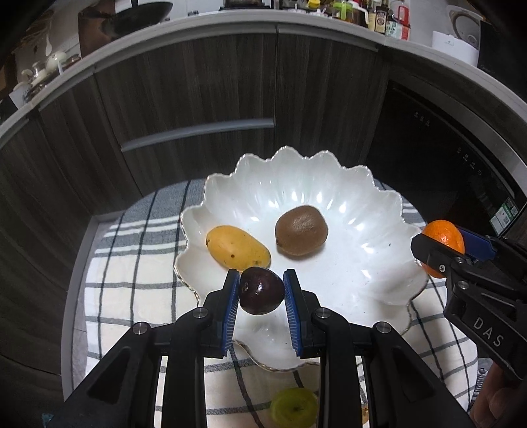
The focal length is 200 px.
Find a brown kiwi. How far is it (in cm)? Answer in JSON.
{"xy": [300, 230], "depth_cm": 22.2}
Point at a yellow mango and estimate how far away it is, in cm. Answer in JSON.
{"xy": [229, 244], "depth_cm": 21.6}
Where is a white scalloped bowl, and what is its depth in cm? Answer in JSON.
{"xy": [365, 274], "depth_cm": 23.2}
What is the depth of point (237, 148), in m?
0.706
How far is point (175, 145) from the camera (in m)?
0.644
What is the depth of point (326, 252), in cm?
25.6
